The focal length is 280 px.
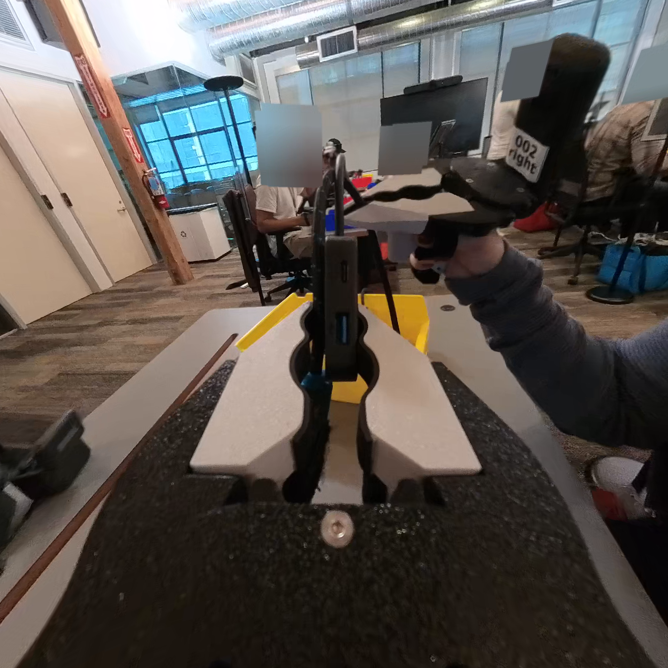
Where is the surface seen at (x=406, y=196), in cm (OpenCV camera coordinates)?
(6.1, -11.5, 23.5)

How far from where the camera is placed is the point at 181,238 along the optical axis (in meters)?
4.29

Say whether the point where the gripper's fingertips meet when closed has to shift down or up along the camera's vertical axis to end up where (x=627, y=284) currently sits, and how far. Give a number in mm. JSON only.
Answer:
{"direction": "up", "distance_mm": 323}

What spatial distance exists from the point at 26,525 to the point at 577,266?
2.99 m

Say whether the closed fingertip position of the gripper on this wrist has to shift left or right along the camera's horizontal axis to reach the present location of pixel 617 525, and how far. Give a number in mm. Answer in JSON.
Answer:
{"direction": "right", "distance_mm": 393}

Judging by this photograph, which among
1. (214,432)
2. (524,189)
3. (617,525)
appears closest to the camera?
(214,432)

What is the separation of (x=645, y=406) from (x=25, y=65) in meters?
5.57

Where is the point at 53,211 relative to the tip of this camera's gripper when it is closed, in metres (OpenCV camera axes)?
(-3.315, -1.439, 3.163)

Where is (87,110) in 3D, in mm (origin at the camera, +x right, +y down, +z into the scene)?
(-3279, -2978, 3734)

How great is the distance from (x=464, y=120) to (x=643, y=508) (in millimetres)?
5789

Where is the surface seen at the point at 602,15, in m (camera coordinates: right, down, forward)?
(4.024, -4.775, 4.201)

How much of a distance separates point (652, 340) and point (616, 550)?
0.20 metres

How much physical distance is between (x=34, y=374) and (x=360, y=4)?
5614mm

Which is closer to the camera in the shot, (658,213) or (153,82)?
(658,213)

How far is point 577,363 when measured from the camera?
0.30 m

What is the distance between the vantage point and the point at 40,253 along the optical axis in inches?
127.23

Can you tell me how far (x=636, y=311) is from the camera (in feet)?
5.81

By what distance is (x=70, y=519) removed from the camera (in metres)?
0.35

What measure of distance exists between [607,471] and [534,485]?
129.1cm

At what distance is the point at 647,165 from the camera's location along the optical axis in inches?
65.03

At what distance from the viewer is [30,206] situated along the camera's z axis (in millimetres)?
3164

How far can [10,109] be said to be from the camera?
297.4 centimetres

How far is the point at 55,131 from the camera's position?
3.40 m

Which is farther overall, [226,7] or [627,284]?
[226,7]

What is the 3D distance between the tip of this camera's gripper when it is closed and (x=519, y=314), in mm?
230

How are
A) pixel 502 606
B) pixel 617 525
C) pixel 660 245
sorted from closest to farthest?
pixel 502 606, pixel 617 525, pixel 660 245

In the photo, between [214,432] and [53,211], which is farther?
[53,211]
